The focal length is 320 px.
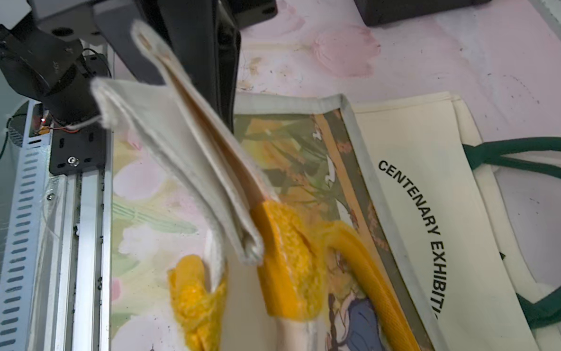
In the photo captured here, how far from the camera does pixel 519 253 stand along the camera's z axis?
36.2 centimetres

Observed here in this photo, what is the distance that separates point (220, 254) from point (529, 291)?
15.36 inches

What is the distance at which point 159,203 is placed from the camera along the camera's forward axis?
0.413 meters

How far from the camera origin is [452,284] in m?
0.348

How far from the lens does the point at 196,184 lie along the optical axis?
0.096 meters

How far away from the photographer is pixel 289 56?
1.698 feet

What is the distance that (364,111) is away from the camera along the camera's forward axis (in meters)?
0.463

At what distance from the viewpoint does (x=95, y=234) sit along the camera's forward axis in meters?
0.399

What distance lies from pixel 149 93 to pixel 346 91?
0.415 m

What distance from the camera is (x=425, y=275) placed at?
1.159 feet

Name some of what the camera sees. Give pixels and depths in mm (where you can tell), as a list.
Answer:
- big bag (472, 234): 373 mm
- book (300, 149)

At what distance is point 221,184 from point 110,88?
4.0 cm

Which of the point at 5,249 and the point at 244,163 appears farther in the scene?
the point at 5,249

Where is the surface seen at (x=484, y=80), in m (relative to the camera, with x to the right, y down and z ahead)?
(0.305, -0.131, 0.479)

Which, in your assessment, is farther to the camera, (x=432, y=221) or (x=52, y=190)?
(x=52, y=190)

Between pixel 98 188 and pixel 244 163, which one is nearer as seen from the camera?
pixel 244 163

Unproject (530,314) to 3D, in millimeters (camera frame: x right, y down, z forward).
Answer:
(263, 136, 326)

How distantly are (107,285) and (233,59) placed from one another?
1.051 ft
